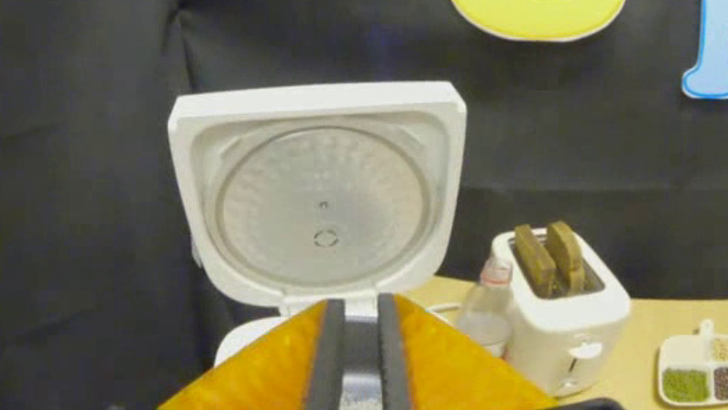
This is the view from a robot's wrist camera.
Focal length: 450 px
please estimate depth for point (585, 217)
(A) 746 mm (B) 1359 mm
(A)
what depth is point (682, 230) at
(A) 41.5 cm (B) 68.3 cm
(B)
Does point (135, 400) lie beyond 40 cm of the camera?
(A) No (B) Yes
(B)
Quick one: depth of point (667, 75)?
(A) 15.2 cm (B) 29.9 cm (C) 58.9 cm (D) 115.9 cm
(C)
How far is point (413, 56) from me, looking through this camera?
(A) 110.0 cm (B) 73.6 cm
(B)
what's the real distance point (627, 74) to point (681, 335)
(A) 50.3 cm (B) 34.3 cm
(A)
